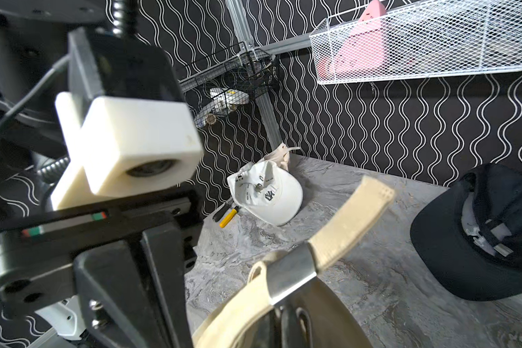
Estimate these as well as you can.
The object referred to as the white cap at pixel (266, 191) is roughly 23.6cm long.
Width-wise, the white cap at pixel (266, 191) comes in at 16.6cm.
